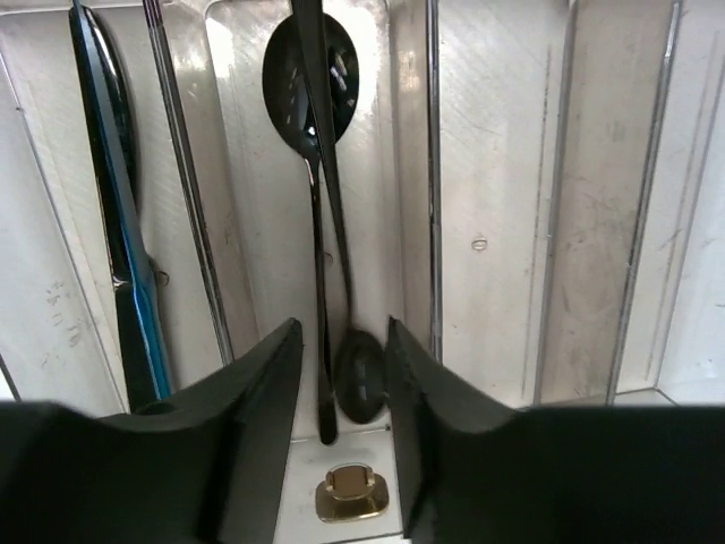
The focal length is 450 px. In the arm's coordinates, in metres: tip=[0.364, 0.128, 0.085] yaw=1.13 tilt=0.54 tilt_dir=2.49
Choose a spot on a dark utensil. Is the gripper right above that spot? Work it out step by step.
Dark utensil: at (283, 79)
Spot straight below the gripper: (331, 259)
Offset right in the image ~ -0.018 m
Offset up in the image ~ 0.081 m
Image right, in the arm's axes = (cos(yaw), sin(yaw)) = (cos(1.13), sin(1.13)) = (0.427, 0.904)
Image up, in the arm's axes = (-sin(yaw), cos(yaw)) = (-0.904, 0.427)
Move = offset right * image right + offset up * image up = -0.018 * (0.427, 0.904) + 0.081 * (-0.904, 0.427) = (-0.081, 0.018) m
Target = tip + move = (0.364, 0.128) + (-0.081, 0.018) = (0.283, 0.146) m
Length of the move = sqrt((-0.081)**2 + 0.018**2) = 0.083 m
Lined up (within 0.02 m)? 0.083 >= 0.02, so no
